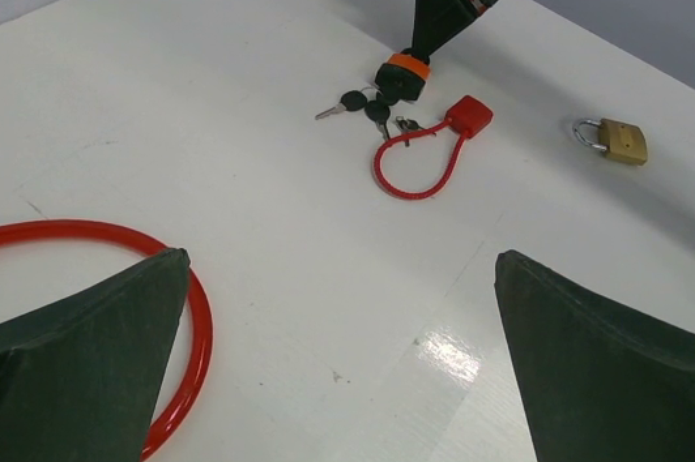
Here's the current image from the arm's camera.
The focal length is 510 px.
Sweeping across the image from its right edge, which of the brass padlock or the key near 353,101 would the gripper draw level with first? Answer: the brass padlock
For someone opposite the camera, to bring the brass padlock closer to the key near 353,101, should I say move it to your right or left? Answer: right
